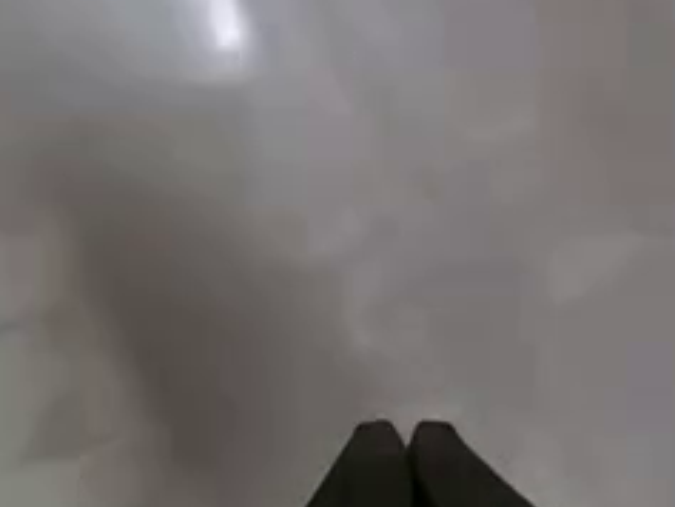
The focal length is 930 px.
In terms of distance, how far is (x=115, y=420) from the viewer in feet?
0.362

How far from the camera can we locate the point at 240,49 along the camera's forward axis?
0.115 meters

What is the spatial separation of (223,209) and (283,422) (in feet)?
0.091

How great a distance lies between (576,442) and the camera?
126 mm

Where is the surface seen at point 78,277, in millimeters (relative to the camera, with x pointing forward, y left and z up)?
(110, 31, -3)

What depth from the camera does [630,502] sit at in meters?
0.129

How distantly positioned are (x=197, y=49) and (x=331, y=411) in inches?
1.90

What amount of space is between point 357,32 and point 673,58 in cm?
4.4

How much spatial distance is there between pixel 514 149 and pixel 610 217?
0.055 ft

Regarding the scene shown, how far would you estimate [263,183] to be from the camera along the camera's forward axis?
0.373 feet

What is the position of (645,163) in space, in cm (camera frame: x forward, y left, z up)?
(12.7, -4.1, 1.2)

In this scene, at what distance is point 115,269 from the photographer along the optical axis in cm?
11.1

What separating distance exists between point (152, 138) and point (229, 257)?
0.017m

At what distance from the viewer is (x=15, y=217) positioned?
10.9 cm

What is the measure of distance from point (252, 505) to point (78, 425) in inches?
0.97

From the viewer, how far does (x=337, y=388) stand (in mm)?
119

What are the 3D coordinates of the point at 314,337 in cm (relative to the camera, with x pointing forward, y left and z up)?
(11.6, 0.3, -1.1)

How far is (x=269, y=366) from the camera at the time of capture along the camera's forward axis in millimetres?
115
